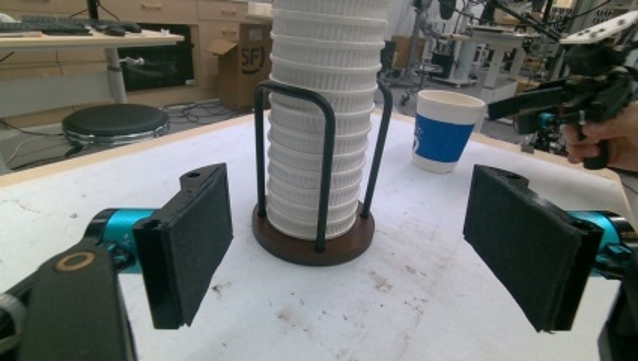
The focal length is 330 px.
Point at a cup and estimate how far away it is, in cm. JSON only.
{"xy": [450, 110], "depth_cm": 37.5}
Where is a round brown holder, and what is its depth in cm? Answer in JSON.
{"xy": [346, 247], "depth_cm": 25.6}
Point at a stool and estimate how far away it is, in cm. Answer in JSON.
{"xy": [113, 124], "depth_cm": 104.2}
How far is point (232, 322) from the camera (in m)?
0.199
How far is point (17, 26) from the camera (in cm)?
113.6
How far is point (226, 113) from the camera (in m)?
2.585
